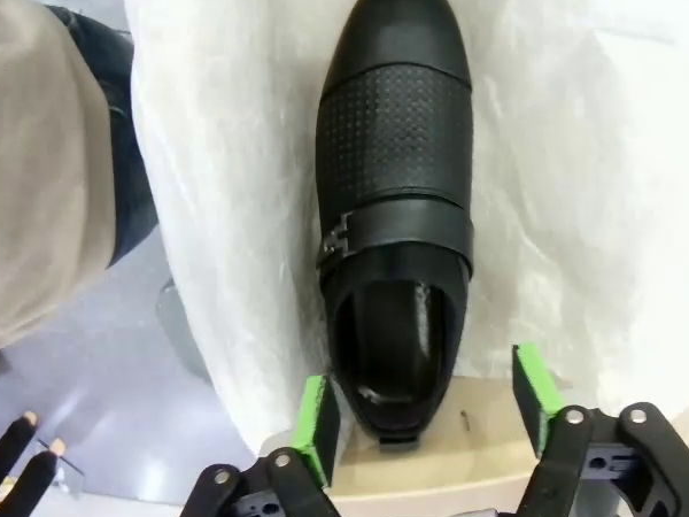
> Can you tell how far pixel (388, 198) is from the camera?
0.181 m.
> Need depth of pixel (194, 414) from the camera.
1.474 m.
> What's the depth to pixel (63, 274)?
0.303 m.
